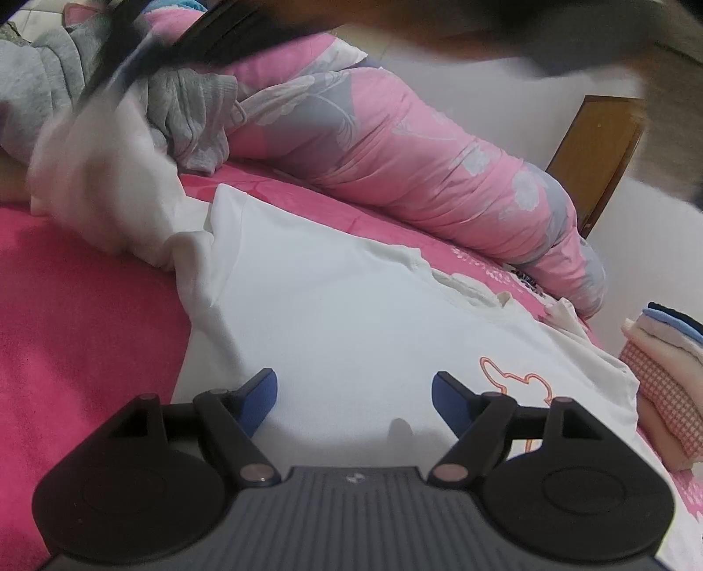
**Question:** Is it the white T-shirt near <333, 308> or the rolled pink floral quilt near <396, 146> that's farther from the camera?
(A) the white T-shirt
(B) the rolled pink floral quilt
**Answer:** B

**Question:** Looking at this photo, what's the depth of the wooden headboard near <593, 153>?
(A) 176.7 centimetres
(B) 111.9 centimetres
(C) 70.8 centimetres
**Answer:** A

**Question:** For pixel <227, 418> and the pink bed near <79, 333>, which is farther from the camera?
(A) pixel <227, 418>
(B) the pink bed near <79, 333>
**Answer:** B

